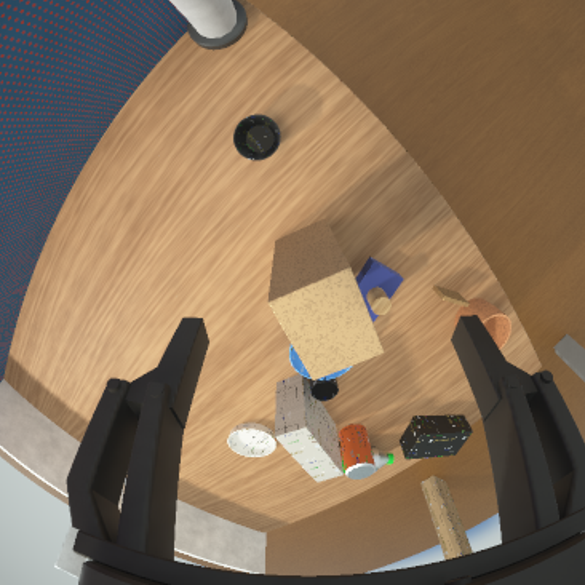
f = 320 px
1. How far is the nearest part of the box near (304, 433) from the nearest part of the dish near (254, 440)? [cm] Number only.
7.9
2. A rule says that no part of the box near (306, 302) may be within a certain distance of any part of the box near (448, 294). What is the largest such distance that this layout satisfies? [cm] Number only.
15.9
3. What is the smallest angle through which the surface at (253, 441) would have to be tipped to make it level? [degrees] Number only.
2
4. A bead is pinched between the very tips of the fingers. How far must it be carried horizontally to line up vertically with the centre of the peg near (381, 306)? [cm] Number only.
21.0
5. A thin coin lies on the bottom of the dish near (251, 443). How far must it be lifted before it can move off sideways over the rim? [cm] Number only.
2.0
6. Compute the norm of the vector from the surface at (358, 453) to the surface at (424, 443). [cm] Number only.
17.5
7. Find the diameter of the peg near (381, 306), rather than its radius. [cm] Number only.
3.2
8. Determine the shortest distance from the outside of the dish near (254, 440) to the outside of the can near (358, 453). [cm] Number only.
14.8
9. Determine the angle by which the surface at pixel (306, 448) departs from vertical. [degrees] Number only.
90
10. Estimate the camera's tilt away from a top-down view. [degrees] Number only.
26
